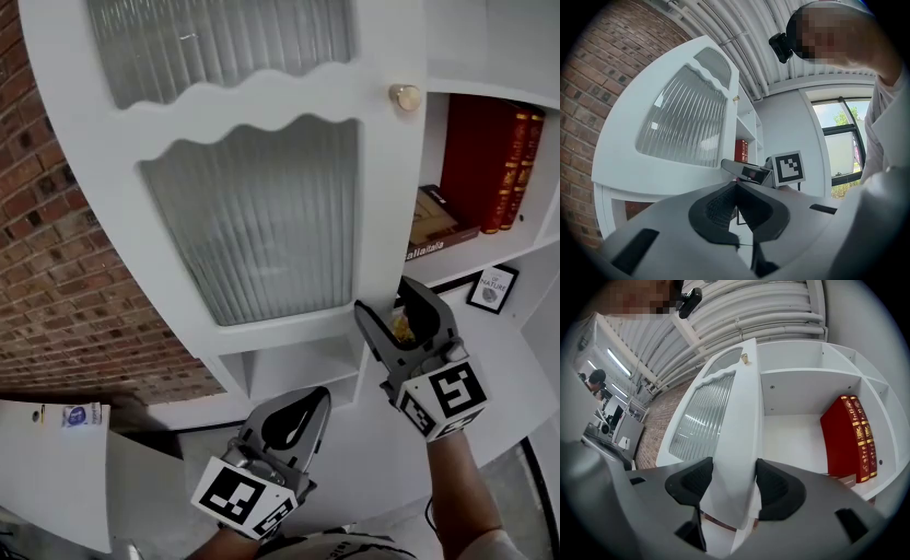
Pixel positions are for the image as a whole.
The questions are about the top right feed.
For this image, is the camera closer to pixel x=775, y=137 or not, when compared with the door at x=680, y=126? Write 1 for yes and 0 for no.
0

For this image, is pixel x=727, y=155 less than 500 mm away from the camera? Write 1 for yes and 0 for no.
1

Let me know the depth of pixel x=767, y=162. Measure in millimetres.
Approximately 203 mm

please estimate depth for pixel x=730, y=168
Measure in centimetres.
Approximately 19.6 cm

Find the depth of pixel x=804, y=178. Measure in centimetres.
Approximately 12.7 cm

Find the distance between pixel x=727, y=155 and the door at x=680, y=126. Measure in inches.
Approximately 5.6 in

